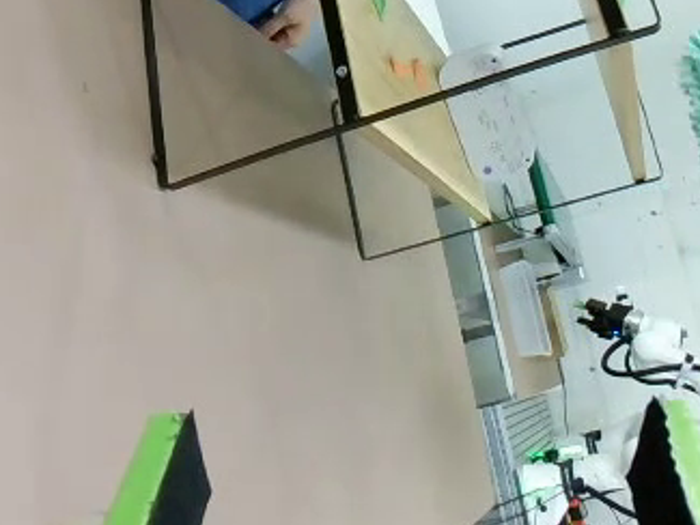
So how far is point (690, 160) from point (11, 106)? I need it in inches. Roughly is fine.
Estimated: 142 inches.

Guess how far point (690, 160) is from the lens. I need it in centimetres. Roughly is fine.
It's 351 centimetres away.

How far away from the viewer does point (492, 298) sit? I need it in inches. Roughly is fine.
Maybe 81 inches.

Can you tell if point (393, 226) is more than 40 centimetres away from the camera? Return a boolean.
true

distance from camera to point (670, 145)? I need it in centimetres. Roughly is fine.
I'd say 355 centimetres.

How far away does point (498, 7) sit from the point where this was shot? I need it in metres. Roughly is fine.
It's roughly 2.94 metres from the lens.

